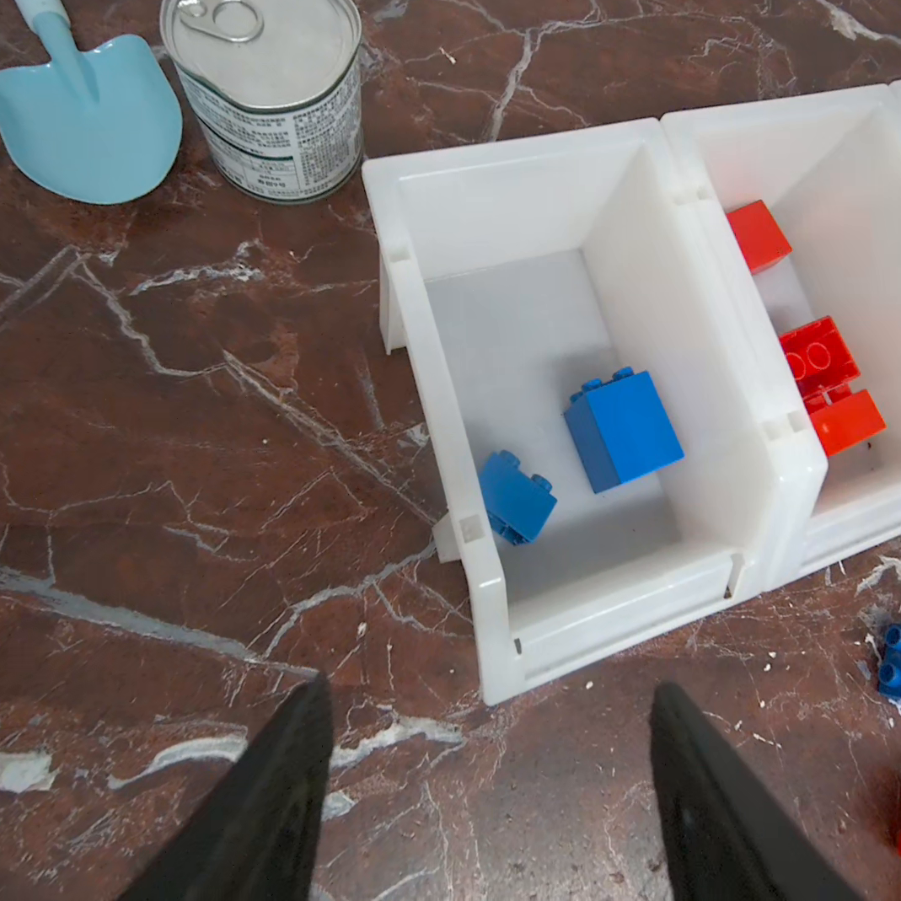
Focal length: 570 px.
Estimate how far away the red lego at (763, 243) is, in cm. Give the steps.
Real size ≈ 3.3 cm
Opposite edges: (746, 205), (773, 265)
Size in pixels = √((773 - 746)² + (265 - 205)²) = 66 px
Depth = focal length · real size / size in pixels = 570 · 3.3 / 66 = 28.5 cm
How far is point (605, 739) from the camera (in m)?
0.237
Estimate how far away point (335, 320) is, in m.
0.264
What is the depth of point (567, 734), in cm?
23.5
